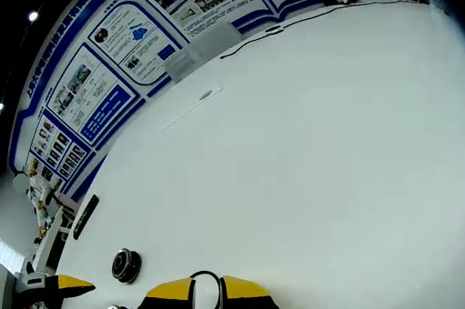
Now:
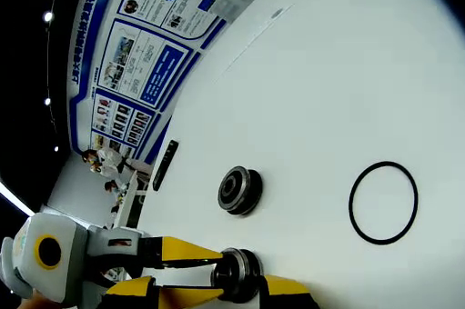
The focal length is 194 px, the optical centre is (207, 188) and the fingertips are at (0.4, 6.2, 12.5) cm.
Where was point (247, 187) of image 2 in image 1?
[128, 266]
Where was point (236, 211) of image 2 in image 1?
[121, 280]
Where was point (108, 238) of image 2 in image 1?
[28, 279]
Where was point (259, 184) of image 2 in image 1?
[138, 264]
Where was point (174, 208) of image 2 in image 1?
[86, 262]
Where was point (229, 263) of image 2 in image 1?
out of view
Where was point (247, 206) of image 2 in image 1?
[128, 278]
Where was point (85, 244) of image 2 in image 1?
[14, 285]
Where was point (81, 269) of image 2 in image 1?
[11, 301]
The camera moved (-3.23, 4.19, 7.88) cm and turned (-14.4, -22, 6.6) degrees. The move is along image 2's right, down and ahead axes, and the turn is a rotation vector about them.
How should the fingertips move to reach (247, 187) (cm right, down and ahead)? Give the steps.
Same point in image 1: (128, 266)
Lens distortion: too large to triangulate
Estimated depth ≈ 15.5 cm
Right of the camera = (x − centre x) × depth ÷ focal length = (247 − 207) × 15.5 ÷ 194 = 3.2 cm
Down from the camera = (y − centre y) × depth ÷ focal length = (187 − 188) × 15.5 ÷ 194 = -0.1 cm
From the fingertips = (right, down, depth) − fingertips = (3.2, -0.1, 15.5) − (0.4, 6.2, 12.5) = (2.8, -6.3, 3.0) cm
Between the fingers? no
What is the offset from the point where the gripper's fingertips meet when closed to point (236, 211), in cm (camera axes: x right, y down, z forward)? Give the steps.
Same point in image 1: (121, 280)
Lens distortion: too large to triangulate
Estimated depth ≈ 16.5 cm
Right of the camera = (x − centre x) × depth ÷ focal length = (236 − 207) × 16.5 ÷ 194 = 2.5 cm
Down from the camera = (y − centre y) × depth ÷ focal length = (211 − 188) × 16.5 ÷ 194 = 2.0 cm
From the fingertips = (right, down, depth) − fingertips = (2.5, 2.0, 16.5) − (0.4, 6.2, 12.5) = (2.1, -4.2, 4.0) cm
Between the fingers? no
